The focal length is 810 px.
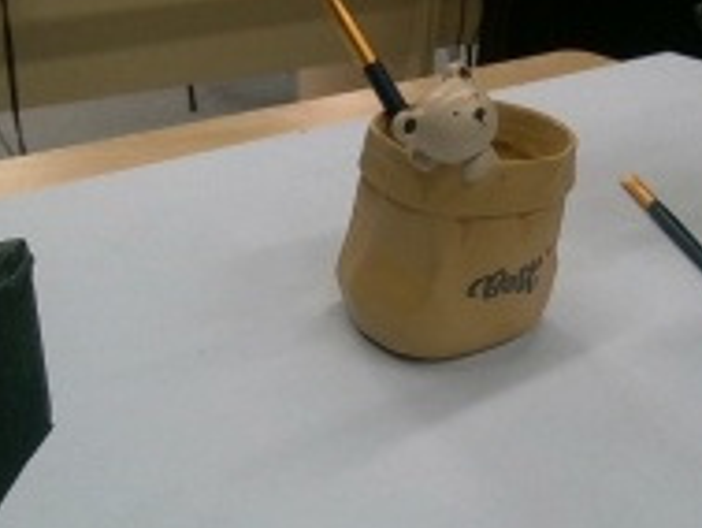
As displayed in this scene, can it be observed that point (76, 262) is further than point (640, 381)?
Yes

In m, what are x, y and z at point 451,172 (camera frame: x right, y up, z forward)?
(0.033, 0.030, 0.262)

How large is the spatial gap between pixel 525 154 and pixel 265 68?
5.214 feet

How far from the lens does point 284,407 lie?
0.901ft

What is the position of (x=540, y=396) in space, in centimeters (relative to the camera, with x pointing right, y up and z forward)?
(6.7, -4.7, 28.5)

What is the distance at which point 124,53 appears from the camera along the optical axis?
1.64 metres

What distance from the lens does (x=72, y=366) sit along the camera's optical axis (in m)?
0.29

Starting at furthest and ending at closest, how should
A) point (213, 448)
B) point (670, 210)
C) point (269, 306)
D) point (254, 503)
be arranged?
point (670, 210) → point (269, 306) → point (213, 448) → point (254, 503)

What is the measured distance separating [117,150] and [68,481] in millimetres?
317

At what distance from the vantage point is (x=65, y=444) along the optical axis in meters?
0.25

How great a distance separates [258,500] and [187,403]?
0.168 feet

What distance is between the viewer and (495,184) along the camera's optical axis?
0.27m

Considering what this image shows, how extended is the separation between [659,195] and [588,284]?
0.396 ft

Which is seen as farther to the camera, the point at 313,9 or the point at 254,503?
the point at 313,9

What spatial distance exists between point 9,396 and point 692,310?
31.1 cm

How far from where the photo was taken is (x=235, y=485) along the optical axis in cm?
24.2

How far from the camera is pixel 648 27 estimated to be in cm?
126.7

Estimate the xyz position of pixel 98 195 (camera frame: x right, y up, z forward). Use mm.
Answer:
(-130, 35, 415)

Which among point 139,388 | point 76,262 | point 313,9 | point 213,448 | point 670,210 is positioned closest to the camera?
point 213,448

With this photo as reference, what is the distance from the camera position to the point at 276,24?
1.80 m

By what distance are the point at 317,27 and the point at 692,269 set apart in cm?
160.6

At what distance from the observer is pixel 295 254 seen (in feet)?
1.21

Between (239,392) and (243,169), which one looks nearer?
(239,392)
